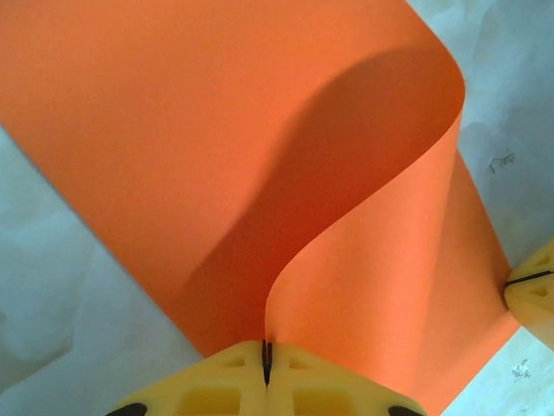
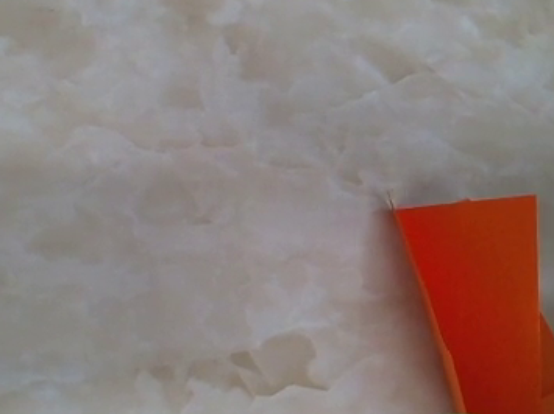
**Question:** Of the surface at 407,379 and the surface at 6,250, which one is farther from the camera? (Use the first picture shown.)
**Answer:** the surface at 407,379

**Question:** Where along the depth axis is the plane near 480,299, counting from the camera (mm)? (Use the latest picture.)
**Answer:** 285 mm

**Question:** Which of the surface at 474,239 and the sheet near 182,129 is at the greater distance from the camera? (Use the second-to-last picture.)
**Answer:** the surface at 474,239

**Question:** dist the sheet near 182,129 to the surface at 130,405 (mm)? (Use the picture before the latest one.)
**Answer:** 59 mm

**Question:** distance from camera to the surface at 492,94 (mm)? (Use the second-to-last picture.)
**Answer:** 130 mm

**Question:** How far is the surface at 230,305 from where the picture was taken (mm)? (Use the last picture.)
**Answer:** 283 mm

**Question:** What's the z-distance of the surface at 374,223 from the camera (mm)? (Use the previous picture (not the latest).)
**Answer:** 111 mm

